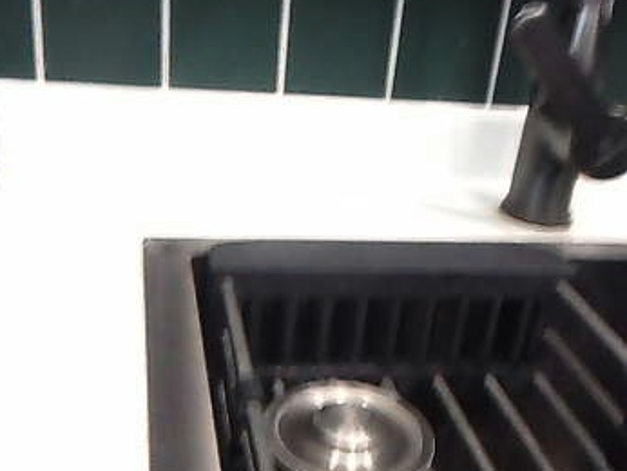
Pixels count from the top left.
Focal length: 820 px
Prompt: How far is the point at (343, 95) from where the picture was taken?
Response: 0.574 meters.

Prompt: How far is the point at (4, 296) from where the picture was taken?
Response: 0.385 meters.

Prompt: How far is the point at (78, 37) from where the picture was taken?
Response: 0.528 meters.

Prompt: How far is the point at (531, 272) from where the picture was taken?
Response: 0.462 meters.

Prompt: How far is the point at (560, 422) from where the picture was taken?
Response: 0.459 meters.

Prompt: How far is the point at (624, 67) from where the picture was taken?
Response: 0.613 meters.

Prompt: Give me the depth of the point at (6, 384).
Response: 0.320 meters.

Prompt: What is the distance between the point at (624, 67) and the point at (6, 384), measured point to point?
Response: 0.491 meters.

